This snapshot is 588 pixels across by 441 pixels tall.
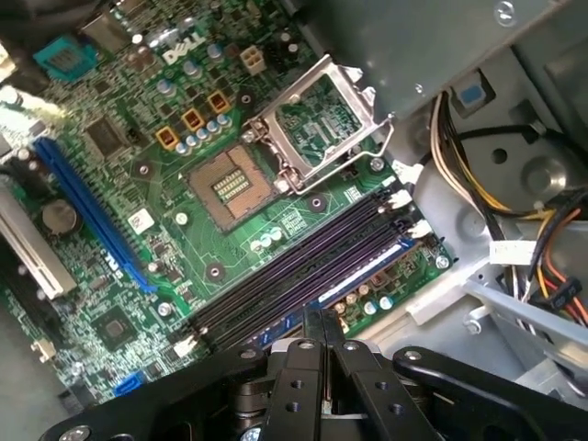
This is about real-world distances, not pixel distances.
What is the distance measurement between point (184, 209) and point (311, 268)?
8.5 centimetres

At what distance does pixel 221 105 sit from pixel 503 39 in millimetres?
151

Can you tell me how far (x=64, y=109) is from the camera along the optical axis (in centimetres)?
21.5

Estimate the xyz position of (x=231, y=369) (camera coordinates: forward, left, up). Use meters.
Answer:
(0.103, 0.018, -0.041)

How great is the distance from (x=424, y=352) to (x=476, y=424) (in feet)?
0.08

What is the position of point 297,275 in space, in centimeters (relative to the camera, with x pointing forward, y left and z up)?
(21.7, -0.1, -3.0)

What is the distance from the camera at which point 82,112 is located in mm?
216

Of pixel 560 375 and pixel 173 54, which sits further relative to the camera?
pixel 173 54

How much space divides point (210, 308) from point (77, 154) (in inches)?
4.82

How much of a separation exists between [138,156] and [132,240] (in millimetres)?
51

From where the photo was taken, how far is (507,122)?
0.23m

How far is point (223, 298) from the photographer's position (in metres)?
0.22

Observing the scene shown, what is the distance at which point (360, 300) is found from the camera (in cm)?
22.1

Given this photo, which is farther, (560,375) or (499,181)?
(499,181)

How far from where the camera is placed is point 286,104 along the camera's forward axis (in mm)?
216

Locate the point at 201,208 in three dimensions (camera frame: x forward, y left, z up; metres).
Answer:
(0.219, 0.056, 0.010)

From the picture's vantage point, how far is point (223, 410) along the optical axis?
104 mm

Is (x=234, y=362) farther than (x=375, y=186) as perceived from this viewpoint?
No

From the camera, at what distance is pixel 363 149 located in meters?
0.21

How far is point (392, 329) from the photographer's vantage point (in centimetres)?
24.0

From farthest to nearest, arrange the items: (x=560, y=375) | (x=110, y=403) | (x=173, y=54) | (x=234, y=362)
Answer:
(x=173, y=54) → (x=560, y=375) → (x=234, y=362) → (x=110, y=403)

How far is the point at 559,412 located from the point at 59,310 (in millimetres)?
249

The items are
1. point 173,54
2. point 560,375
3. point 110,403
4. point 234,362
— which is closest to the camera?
point 110,403
